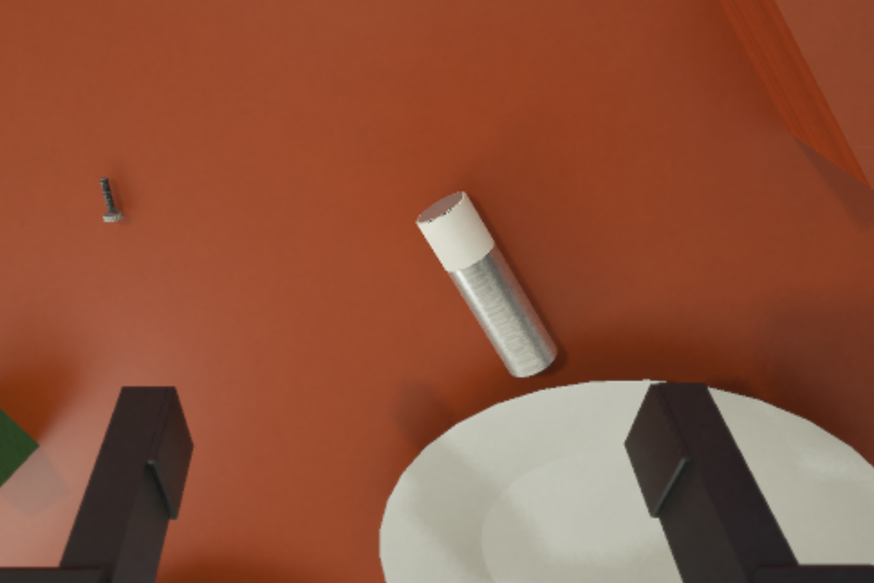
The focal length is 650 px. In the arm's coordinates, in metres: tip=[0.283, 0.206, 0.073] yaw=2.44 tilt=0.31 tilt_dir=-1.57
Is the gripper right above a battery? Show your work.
Battery: pixel (488, 284)
Where the gripper would land: (443, 263)
Offset right in the picture ≈ 0.015 m
Offset up in the picture ≈ -0.005 m
Picture right, in the arm's axes = (cos(yaw), sin(yaw)) = (cos(2.44), sin(2.44)) = (-0.764, 0.645)
Picture up, in the arm's axes = (-sin(yaw), cos(yaw)) = (-0.645, -0.764)
Move = offset right · picture right + offset up · picture up = 0.015 · (-0.764, 0.645) + (-0.005) · (-0.645, -0.764) = (-0.008, 0.013) m
Goal = tip + move = (0.283, 0.206) + (-0.008, 0.013) = (0.275, 0.219) m
Distance to move = √((-0.008)² + 0.013²) = 0.015 m
Lined up (within 0.02 m)? 0.015 < 0.02, so yes
